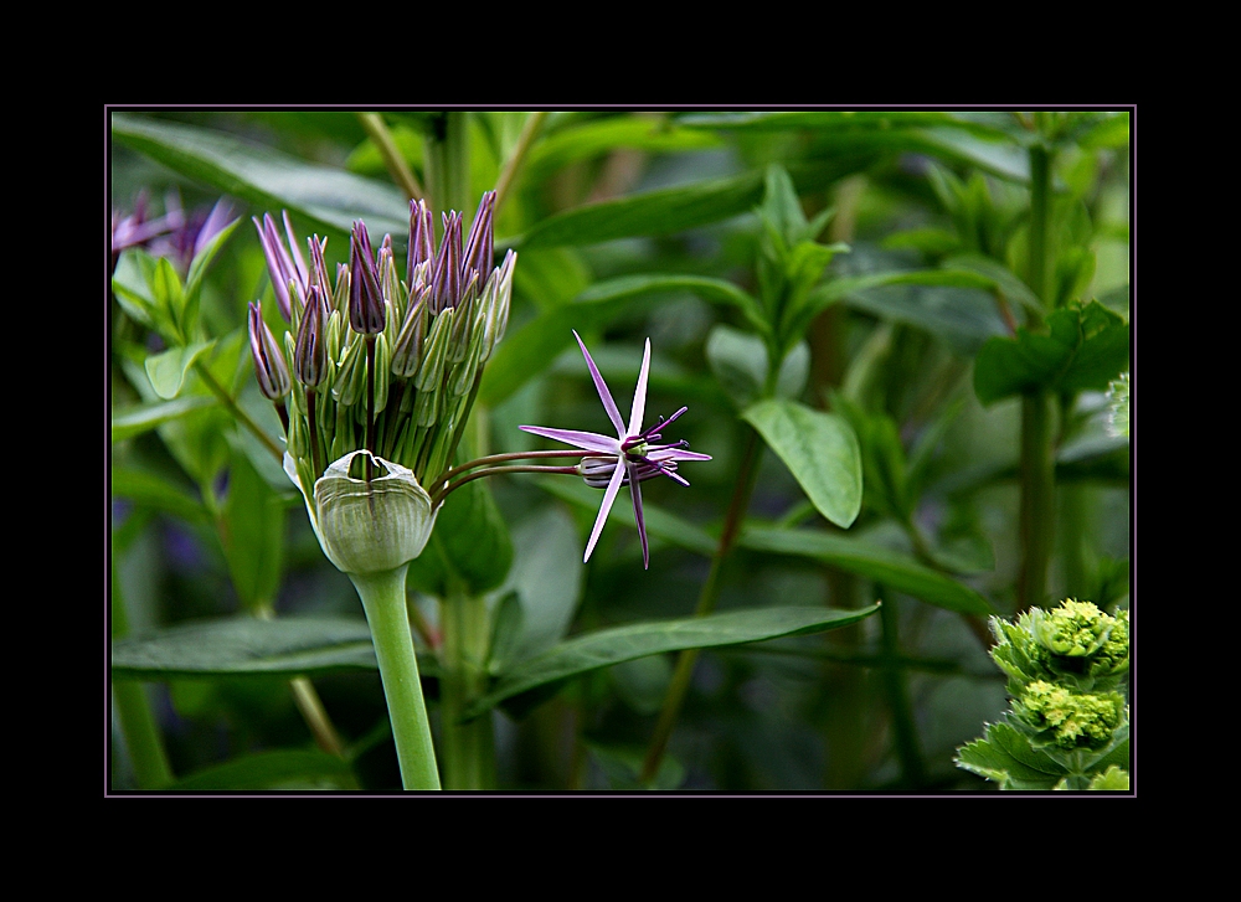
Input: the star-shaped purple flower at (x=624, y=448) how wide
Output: 3.5cm.
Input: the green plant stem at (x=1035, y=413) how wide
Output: 0.5cm.
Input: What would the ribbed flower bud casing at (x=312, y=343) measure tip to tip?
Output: 1.4cm.
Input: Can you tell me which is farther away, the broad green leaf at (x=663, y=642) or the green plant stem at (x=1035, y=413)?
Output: The green plant stem.
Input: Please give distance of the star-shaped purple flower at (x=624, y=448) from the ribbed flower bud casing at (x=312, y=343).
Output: 4.6cm.
